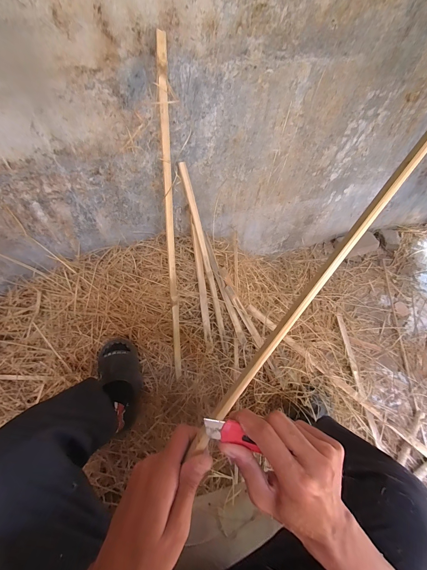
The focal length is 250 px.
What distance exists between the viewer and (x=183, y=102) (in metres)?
0.63

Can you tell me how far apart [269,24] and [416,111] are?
2.041ft

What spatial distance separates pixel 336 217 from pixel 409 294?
19.42 inches

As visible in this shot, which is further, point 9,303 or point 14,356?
point 9,303

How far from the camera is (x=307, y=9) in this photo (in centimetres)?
55.1

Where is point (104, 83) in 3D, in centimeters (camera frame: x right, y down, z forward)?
(-24.1, -44.4, 55.8)

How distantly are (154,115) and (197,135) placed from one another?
126 mm

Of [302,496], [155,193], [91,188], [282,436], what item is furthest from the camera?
[155,193]

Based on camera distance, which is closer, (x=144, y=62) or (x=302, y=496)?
(x=302, y=496)

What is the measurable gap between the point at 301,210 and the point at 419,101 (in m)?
0.48

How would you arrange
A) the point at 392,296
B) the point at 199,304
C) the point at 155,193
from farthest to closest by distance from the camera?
the point at 392,296 > the point at 199,304 > the point at 155,193

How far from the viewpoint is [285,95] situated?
685mm

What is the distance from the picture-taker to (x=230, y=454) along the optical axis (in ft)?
0.80

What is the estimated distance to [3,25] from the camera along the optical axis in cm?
45.1

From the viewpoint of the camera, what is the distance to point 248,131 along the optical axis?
740 mm

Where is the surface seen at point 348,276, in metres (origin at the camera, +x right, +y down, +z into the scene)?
(0.639, -0.040, 1.194)

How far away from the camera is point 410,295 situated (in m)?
1.18

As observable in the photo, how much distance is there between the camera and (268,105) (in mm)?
693

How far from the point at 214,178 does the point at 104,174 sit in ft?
1.11

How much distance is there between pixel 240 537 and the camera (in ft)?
1.72

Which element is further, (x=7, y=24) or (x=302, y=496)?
(x=7, y=24)

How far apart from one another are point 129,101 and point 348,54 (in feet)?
1.87

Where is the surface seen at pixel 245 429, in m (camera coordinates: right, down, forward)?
(0.031, 0.141, 0.247)
